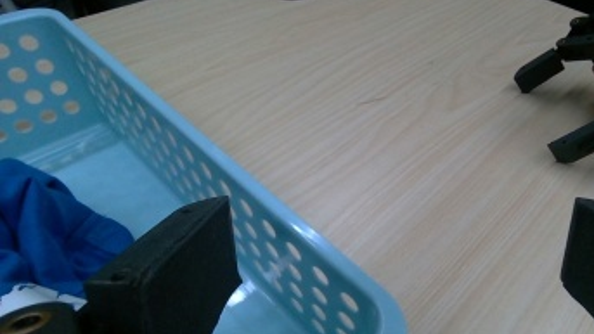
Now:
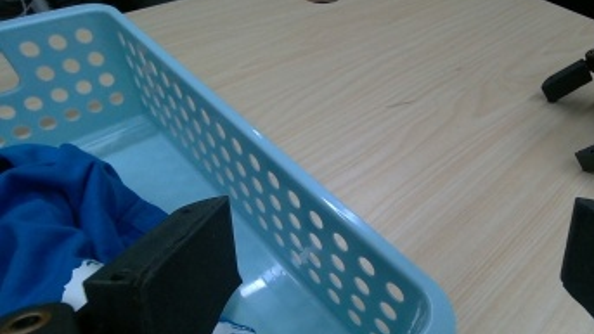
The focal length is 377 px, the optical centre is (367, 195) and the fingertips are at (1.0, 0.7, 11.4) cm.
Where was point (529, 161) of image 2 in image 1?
[502, 154]
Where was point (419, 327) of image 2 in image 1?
out of view
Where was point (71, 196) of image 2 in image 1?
[7, 215]
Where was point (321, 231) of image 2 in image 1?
[275, 240]
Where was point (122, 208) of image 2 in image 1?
[72, 224]
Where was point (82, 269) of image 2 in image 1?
[14, 295]
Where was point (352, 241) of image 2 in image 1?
[304, 251]
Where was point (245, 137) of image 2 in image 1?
[194, 146]
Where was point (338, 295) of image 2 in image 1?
[300, 304]
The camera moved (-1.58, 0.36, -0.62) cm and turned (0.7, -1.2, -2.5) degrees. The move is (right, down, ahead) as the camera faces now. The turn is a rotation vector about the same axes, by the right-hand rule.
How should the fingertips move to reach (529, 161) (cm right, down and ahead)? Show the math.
In image 1: (502, 154)
Lens distortion: small
Corrected for the turn = (502, 154) rotated by (-0.7, 1.2, 2.5) degrees = (512, 164)
Shift in x = 512 - 529 = -17 px
Pixels from centre = 512 - 367 = 145 px
Depth = (focal length * move right - pixels from centre * move ahead) / shift = (377 * (-1.58) - 145 * (-0.62)) / (-17) = (-595.66 - (-89.9)) / (-17) = -505.76 / (-17) = 29.8 cm
Right of the camera = (x - centre x) * depth / focal length = (529 - 367) * 29.8 / 377 = 12.8 cm
Down from the camera = (y - centre y) * depth / focal length = (161 - 195) * 29.8 / 377 = -2.7 cm
Offset = (right, down, depth) - fingertips = (12.8, -2.7, 29.8) - (1.0, 0.7, 11.4) = (11.8, -3.4, 18.4) cm
Between the fingers? no
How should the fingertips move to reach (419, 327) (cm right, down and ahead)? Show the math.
In image 1: out of view, so can't triangulate
Depth ≈ 12.8 cm
Right of the camera = (x - centre x) * depth / focal length = (419 - 367) * 12.8 / 377 = 1.8 cm
Down from the camera = (y - centre y) * depth / focal length = (327 - 195) * 12.8 / 377 = 4.5 cm
Offset = (right, down, depth) - fingertips = (1.8, 4.5, 12.8) - (1.0, 0.7, 11.4) = (0.8, 3.8, 1.4) cm
Between the fingers? no
